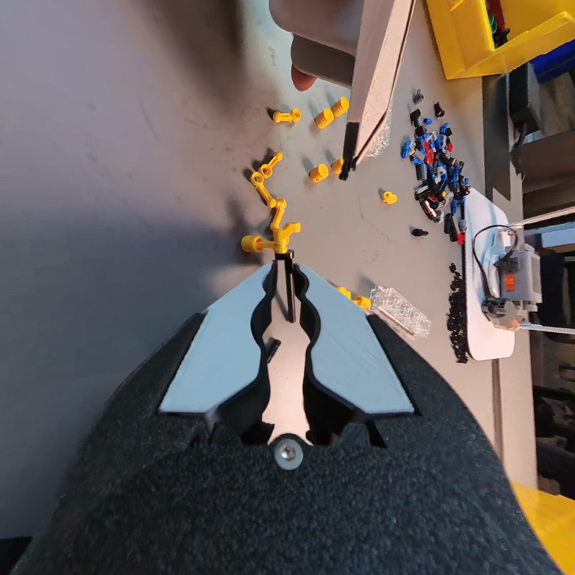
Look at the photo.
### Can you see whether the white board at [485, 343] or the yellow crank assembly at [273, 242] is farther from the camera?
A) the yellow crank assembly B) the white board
B)

